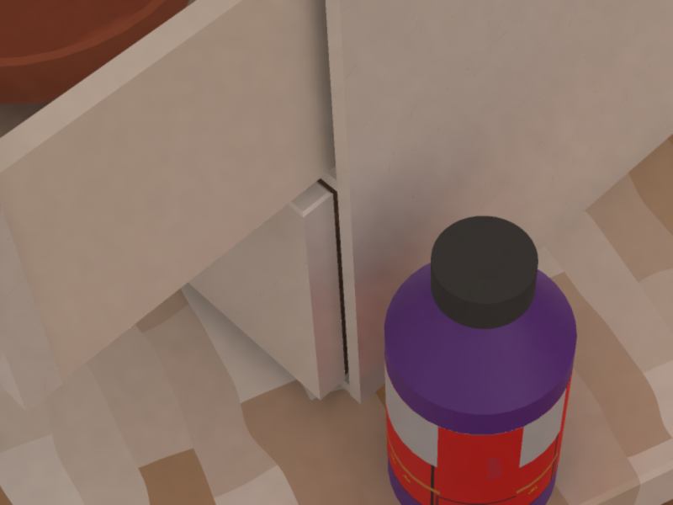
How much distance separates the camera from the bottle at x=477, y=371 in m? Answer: 0.472 m
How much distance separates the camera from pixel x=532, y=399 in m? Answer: 0.479 m
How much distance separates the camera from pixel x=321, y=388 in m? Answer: 0.566 m
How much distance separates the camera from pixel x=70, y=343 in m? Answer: 0.437 m
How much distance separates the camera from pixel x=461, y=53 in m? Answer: 0.476 m
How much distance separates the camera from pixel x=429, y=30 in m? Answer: 0.454 m
